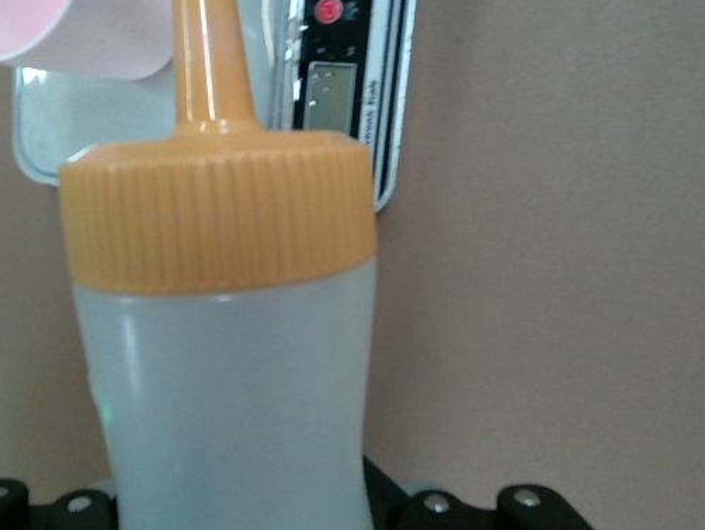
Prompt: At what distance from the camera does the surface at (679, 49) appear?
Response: 9.5 inches.

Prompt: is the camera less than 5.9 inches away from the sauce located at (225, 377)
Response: Yes.

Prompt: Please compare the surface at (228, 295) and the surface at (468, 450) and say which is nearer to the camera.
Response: The surface at (228, 295).

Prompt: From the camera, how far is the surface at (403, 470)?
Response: 11.7 inches.

